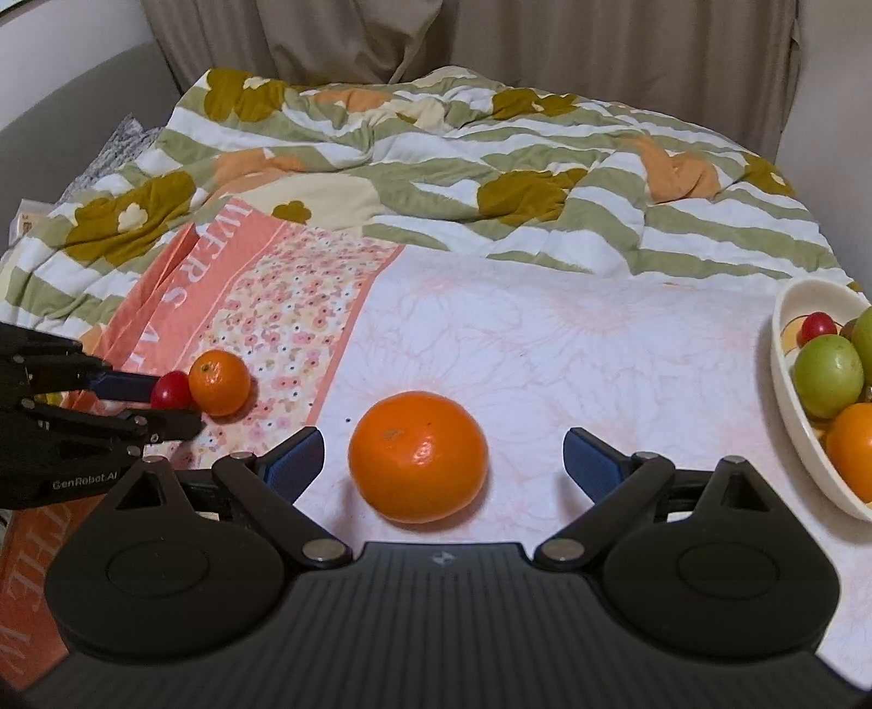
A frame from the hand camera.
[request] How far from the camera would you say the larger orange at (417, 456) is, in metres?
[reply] Looks like 0.152 metres.
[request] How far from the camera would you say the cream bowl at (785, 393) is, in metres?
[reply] Looks like 0.163 metres.
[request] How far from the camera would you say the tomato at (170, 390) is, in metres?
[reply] Looks like 0.192 metres.
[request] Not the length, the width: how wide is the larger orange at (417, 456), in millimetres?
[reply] That'd be about 58 millimetres.
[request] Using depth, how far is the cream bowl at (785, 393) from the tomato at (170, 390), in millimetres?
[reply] approx 343 millimetres
